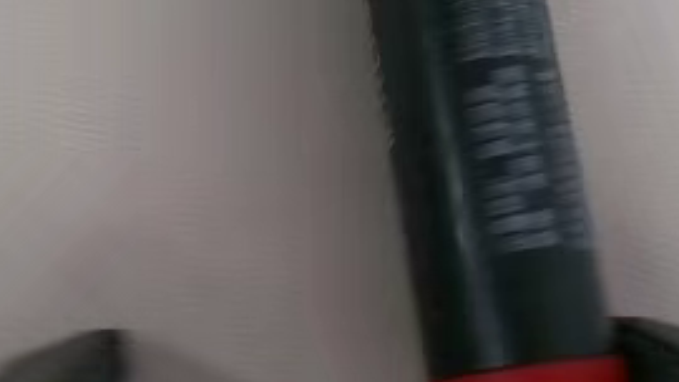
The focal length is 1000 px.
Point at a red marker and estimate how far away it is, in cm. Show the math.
Pixel: (499, 212)
Opposite edges: (401, 218), (585, 188)
Span in the image = √((585 − 401)² + (218 − 188)²) = 186 px
Physical span ≈ 1.7 cm
Distance = focal length × physical span / span in the image = 1000 × 1.7 / 186 = 9.1 cm
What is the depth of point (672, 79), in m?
0.11
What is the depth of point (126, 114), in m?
0.10
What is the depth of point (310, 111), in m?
0.10
